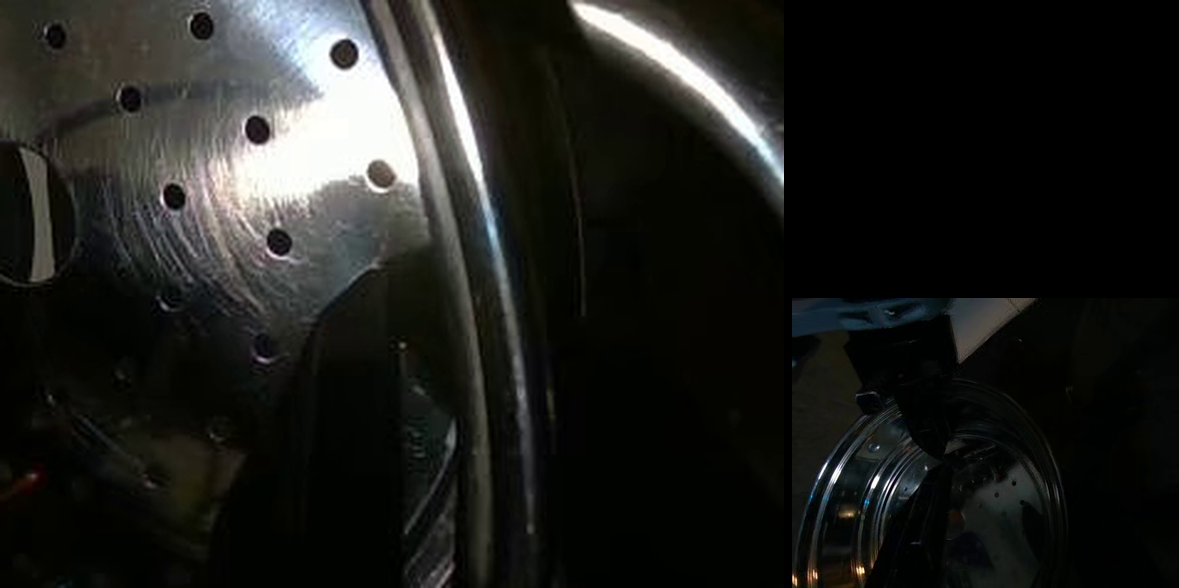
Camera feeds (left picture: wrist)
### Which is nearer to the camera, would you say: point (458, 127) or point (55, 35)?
point (458, 127)

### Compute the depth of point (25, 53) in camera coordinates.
roughly 15.8 cm

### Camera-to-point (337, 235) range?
roughly 13.9 cm

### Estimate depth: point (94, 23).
roughly 14.9 cm

